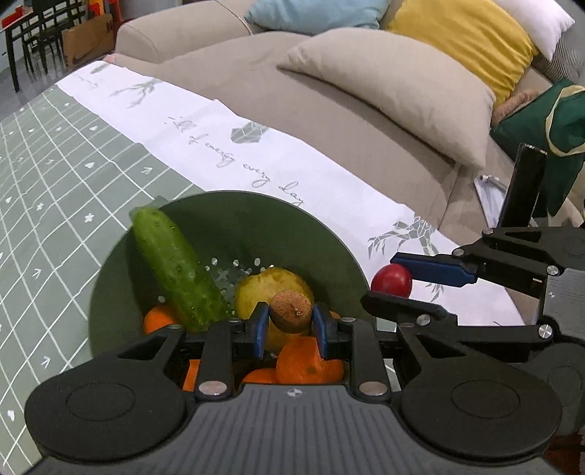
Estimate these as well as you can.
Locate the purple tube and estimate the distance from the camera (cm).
Not found
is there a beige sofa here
Yes
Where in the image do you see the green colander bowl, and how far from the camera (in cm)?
(121, 278), 17.6 centimetres
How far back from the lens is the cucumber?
17.0 centimetres
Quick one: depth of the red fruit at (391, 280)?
15.5 centimetres
